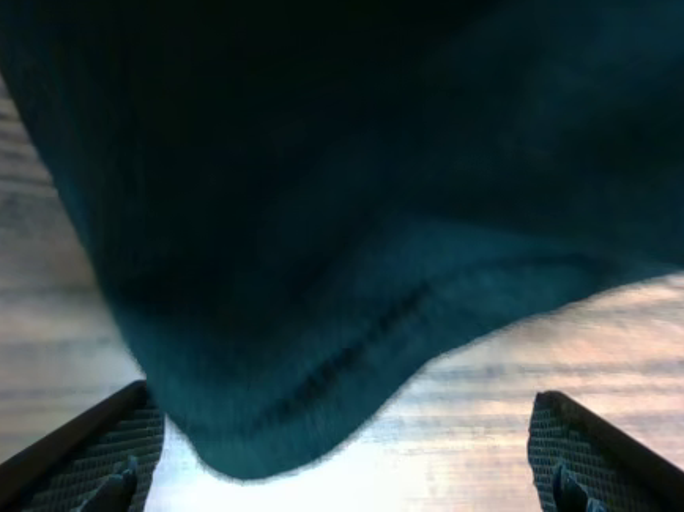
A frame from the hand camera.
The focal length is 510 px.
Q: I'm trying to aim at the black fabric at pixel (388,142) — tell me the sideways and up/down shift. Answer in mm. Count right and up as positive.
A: +7, +49
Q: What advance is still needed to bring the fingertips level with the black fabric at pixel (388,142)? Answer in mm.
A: 9
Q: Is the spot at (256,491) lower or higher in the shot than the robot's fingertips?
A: lower
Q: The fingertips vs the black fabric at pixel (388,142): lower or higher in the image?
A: lower
